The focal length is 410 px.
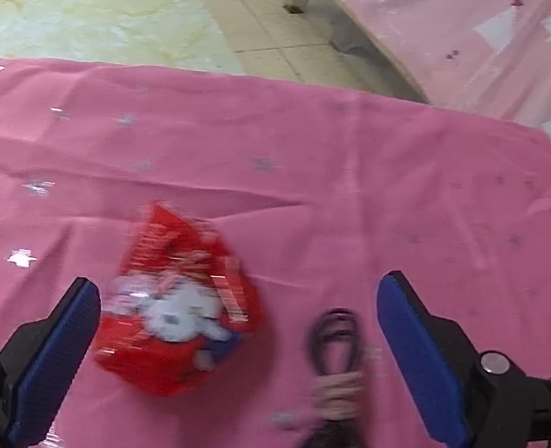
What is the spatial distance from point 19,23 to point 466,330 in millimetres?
1700

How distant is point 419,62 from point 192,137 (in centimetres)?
117.8

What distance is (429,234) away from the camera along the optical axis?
0.749 ft

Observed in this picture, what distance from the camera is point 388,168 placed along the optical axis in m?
0.244

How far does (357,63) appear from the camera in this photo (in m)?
1.570

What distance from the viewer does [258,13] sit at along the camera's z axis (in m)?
1.598

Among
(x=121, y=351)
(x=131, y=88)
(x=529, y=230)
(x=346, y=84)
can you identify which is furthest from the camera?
(x=346, y=84)

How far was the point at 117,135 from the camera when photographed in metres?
0.201

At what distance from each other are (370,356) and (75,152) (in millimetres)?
176

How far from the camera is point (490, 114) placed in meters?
1.019

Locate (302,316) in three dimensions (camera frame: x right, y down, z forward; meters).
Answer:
(0.013, 0.042, 0.183)

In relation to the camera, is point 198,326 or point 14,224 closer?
point 198,326

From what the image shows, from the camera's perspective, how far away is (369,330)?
18.8 cm

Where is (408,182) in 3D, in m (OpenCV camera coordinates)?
(0.082, -0.024, 0.243)

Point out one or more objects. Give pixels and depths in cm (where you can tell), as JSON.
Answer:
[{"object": "coiled black cable", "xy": [333, 394]}, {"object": "crumpled red snack wrapper", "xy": [177, 308], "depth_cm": 14.1}]

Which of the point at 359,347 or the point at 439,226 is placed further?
the point at 439,226

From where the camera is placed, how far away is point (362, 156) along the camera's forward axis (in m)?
0.242

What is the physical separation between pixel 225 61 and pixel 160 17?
36.1 cm
